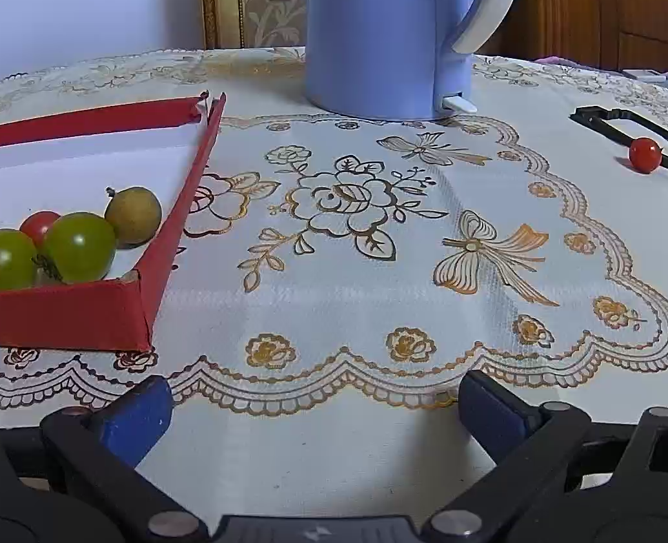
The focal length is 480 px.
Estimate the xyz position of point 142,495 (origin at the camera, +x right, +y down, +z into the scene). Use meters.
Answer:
(-0.028, 0.033, 0.062)

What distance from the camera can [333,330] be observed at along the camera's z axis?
7.21 inches

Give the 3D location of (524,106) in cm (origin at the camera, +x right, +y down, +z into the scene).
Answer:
(18.1, -15.5, 41.3)

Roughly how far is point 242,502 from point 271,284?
10.0 centimetres

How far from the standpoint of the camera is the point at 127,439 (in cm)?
9.8

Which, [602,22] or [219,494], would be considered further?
[602,22]

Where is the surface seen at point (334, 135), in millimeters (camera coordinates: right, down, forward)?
(0, -96, 334)

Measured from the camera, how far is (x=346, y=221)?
24.5 centimetres

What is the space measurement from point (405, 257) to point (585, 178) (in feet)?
0.548

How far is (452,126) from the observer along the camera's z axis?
1.183ft

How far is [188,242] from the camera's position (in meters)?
0.229

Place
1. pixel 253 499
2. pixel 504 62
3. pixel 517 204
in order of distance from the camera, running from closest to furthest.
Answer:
pixel 253 499, pixel 517 204, pixel 504 62

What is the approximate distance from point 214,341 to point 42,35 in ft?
3.066

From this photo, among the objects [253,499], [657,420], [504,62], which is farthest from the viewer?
[504,62]

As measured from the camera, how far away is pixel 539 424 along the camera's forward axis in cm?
9.0

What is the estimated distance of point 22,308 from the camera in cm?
15.1

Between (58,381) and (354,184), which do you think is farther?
(354,184)

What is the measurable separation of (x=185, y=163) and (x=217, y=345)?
0.154 m

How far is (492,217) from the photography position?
0.814ft

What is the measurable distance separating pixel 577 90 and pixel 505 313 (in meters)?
0.423

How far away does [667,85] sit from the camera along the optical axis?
0.872 metres

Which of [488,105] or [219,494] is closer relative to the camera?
[219,494]

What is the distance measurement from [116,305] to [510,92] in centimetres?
43.7
